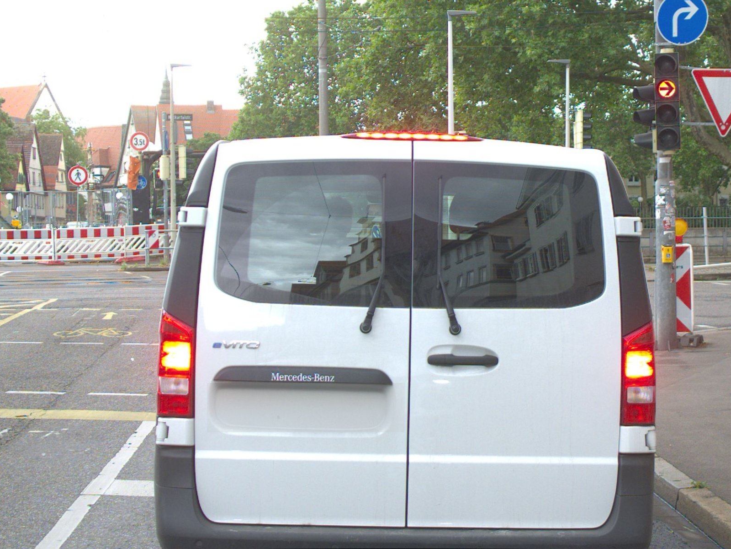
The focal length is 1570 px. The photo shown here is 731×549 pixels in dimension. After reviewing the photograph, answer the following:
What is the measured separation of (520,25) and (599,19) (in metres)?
2.15

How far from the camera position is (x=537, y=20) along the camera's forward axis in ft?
138

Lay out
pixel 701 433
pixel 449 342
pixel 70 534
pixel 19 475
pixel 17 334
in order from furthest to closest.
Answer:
1. pixel 17 334
2. pixel 701 433
3. pixel 19 475
4. pixel 70 534
5. pixel 449 342

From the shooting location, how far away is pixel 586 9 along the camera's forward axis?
137 feet

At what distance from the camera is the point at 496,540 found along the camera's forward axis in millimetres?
5439

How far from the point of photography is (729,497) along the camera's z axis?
27.8 ft

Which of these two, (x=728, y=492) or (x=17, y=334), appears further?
(x=17, y=334)

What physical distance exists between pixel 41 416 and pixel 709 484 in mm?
5434

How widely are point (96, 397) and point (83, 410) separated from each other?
0.81 metres

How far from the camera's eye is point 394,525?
544 cm

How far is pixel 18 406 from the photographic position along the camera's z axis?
41.4ft

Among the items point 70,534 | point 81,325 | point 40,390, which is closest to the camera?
point 70,534

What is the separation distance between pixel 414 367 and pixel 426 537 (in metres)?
0.60

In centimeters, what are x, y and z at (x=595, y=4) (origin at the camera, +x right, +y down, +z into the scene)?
(622, -722, 4215)

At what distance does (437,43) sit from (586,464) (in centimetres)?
4372

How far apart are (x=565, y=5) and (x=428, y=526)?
124 ft

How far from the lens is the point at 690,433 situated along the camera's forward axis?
35.9 feet

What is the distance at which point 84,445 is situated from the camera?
10674 mm

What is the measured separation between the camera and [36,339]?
61.5 ft

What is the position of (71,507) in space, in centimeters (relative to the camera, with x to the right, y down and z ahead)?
(-162, 127, 861)

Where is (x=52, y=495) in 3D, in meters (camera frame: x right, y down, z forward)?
(-1.76, 1.23, 8.85)

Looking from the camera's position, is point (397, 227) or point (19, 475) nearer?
point (397, 227)

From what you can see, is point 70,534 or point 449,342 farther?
point 70,534
